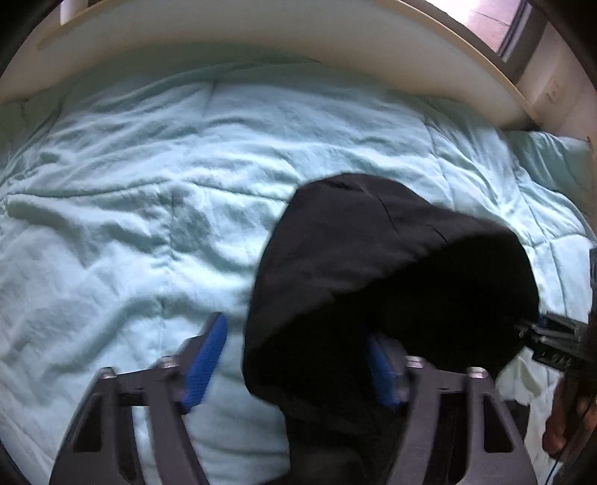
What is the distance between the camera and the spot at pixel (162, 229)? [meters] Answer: 0.175 meters
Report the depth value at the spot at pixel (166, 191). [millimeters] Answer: 184 millimeters
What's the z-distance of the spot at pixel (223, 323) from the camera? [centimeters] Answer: 10.8 centimeters
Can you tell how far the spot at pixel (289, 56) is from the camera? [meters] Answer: 0.304 meters
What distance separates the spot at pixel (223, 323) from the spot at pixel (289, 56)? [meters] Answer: 0.440 meters
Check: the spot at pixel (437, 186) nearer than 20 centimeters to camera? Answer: No
